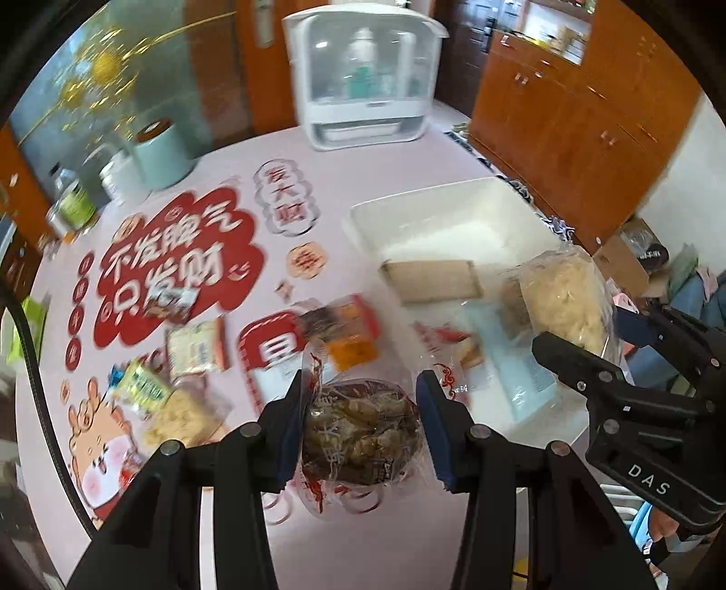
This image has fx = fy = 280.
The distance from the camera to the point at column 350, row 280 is 342 millimeters.
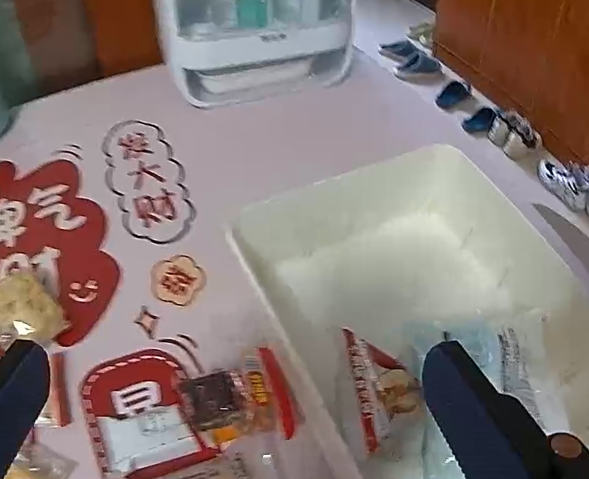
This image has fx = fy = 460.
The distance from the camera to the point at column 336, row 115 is 596 millimeters.
